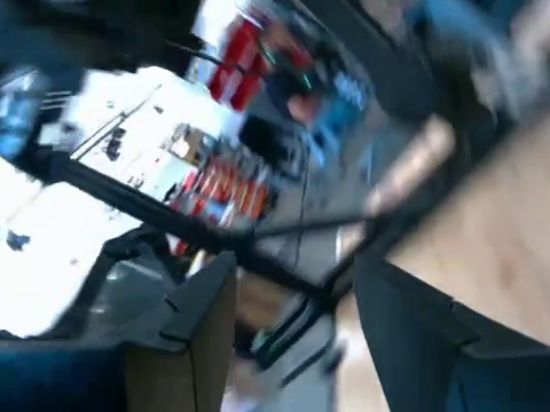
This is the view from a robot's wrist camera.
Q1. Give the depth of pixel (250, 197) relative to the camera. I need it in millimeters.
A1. Close to 4178 millimeters.

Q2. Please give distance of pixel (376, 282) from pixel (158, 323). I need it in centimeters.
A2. I'd say 4.9 centimeters.

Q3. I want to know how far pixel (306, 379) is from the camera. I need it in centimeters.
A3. About 60.3 centimeters.

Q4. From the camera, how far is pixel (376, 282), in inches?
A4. About 3.4 inches.

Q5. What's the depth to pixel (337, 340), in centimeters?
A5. That's 56.6 centimeters.

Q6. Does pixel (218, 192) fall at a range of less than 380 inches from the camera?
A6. yes

